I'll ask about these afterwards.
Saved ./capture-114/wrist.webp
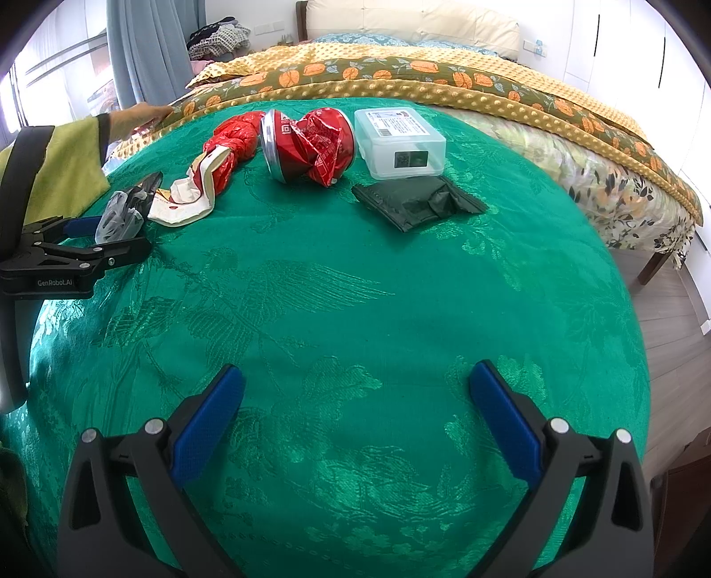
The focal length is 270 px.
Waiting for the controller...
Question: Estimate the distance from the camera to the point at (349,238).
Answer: Depth: 6.1 in.

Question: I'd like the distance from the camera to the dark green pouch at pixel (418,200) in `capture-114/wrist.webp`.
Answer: Somewhere near 5.9 in.

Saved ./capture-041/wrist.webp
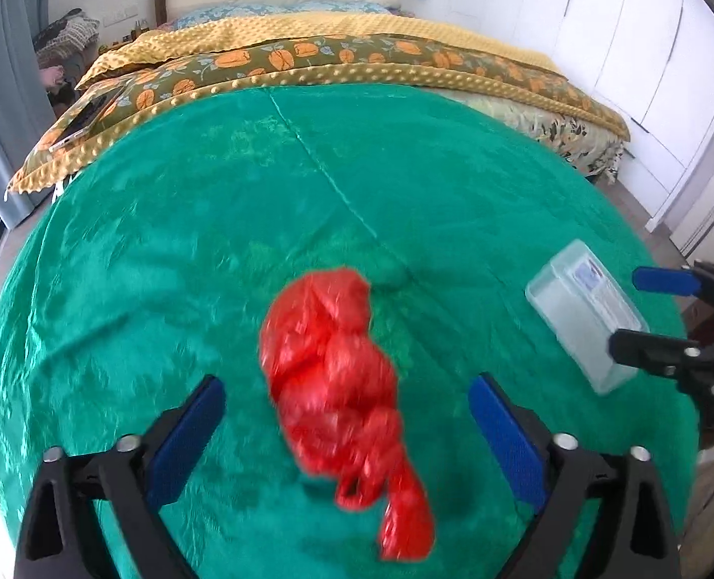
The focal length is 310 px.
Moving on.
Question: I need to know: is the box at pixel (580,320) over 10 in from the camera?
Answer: no

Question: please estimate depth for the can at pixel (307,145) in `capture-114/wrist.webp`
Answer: Somewhere near 6.0 in.

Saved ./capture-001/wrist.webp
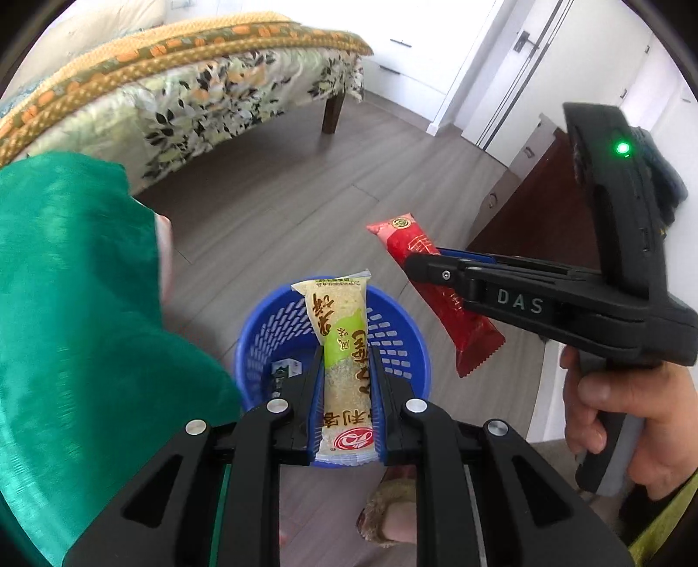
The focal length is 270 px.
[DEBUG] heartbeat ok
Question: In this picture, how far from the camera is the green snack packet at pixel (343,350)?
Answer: About 4.3 in.

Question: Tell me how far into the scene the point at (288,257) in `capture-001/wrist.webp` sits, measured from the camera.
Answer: It's about 27.1 in away.

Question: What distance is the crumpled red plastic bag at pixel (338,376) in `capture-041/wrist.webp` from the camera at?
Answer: 4.0 in, roughly.

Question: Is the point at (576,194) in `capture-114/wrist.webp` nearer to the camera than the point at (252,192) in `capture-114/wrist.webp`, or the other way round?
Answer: It looks like the point at (252,192) in `capture-114/wrist.webp` is nearer.

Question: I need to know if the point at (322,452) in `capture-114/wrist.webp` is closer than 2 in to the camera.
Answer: no

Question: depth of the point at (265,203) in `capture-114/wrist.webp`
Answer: 7.0 in from the camera.

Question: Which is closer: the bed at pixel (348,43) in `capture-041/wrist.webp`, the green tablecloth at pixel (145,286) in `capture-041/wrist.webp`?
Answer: The green tablecloth, by the look of it.

